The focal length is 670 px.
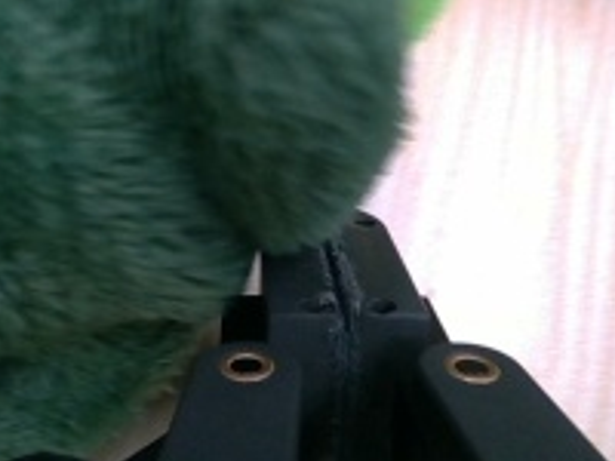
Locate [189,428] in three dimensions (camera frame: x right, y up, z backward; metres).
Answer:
(-0.011, -0.018, -0.061)

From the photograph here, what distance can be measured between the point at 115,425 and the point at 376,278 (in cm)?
4.2

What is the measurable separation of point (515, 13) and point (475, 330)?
0.281ft

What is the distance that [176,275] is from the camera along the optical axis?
8.3 cm

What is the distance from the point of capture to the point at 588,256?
14.7 centimetres

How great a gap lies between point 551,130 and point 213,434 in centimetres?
12.5

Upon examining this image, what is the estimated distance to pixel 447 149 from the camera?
148 mm

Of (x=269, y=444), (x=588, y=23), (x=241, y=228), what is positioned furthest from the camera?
(x=588, y=23)

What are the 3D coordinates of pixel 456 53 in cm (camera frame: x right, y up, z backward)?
(3.5, 4.2, -16.0)

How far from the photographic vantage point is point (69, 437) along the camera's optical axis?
0.289ft

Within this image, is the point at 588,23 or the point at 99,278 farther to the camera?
the point at 588,23

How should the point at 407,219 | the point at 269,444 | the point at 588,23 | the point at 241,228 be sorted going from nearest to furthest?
the point at 269,444 < the point at 241,228 < the point at 407,219 < the point at 588,23

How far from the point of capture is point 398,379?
7.8 cm

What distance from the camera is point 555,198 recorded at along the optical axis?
0.494ft

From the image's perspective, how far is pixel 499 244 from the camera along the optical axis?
0.14 metres

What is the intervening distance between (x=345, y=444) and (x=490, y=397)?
20 millimetres

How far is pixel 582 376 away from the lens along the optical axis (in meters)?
0.14

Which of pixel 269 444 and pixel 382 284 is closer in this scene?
pixel 269 444

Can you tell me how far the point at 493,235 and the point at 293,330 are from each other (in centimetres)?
7.8

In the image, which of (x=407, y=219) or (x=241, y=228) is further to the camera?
(x=407, y=219)

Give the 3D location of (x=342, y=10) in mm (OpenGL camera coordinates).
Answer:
(3, 22, -67)

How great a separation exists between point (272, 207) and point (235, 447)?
0.03 meters

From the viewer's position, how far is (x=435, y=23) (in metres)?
0.16
